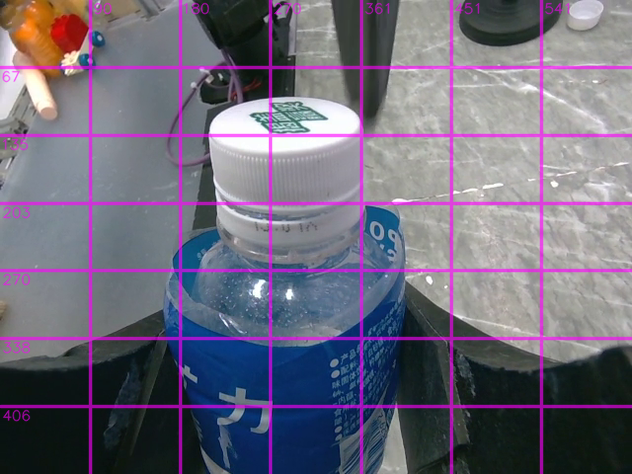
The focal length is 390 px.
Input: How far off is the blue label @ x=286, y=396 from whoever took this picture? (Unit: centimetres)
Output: 7.5cm.
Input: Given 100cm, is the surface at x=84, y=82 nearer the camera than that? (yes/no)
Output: Yes.
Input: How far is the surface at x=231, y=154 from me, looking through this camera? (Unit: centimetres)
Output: 6.5cm.
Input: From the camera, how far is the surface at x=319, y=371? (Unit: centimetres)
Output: 7.4cm.
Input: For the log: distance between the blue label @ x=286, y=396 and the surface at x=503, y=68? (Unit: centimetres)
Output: 45.7cm.
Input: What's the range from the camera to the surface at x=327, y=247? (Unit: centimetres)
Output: 7.5cm.
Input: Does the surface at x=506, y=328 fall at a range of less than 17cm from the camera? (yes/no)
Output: No.
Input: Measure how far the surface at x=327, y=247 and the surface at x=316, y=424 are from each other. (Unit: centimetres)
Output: 3.7cm.
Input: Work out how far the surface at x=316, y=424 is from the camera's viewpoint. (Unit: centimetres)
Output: 7.9cm.
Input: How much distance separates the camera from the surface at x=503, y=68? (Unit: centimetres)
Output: 42.3cm.
